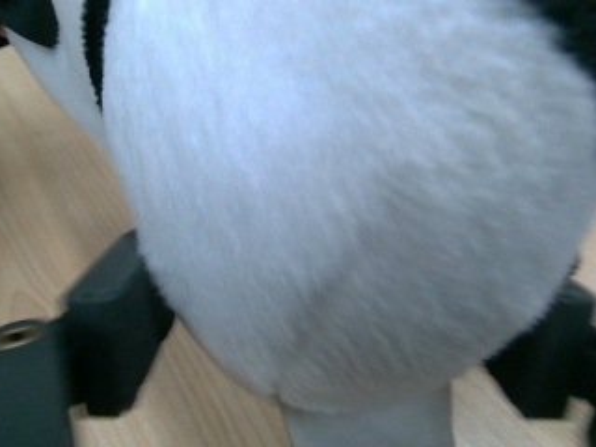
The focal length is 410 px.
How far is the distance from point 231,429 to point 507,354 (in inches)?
4.82

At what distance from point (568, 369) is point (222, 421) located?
0.439 feet

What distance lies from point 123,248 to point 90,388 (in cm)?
2.6

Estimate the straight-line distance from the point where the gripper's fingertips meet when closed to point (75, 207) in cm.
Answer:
19.9

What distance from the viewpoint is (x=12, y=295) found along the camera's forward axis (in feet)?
0.69

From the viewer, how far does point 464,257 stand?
60mm

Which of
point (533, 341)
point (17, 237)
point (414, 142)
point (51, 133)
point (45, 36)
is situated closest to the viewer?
point (414, 142)

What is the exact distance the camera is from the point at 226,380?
0.583ft

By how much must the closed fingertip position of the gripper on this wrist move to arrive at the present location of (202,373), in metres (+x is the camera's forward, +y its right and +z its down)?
(0.067, -0.046, 0.061)

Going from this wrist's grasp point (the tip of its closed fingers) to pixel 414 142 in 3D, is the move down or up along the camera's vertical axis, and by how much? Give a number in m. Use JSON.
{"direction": "up", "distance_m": 0.017}

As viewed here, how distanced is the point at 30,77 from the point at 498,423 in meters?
0.44

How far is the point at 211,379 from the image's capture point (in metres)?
0.18

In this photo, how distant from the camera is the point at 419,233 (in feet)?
0.20

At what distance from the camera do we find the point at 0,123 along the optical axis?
314 millimetres

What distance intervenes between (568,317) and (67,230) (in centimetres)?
25.0

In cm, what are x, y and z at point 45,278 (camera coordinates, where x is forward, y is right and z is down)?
(21.7, -14.1, 3.1)

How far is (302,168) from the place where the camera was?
0.06m

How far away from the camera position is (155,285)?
76mm

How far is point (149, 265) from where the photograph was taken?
0.07m

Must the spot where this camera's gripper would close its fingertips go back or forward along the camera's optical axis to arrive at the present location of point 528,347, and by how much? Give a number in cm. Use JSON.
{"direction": "back", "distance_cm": 3.6}

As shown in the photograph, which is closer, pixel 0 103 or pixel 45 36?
pixel 45 36

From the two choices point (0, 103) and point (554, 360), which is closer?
point (554, 360)

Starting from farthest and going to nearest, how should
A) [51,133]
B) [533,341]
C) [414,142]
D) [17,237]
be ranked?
1. [51,133]
2. [17,237]
3. [533,341]
4. [414,142]

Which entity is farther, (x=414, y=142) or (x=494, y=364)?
(x=494, y=364)

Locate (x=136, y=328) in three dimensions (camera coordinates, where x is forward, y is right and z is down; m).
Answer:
(0.071, -0.029, 0.019)

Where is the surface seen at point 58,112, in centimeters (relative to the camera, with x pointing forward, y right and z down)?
(31.8, -19.6, -9.1)

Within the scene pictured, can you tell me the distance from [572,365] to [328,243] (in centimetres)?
5.2
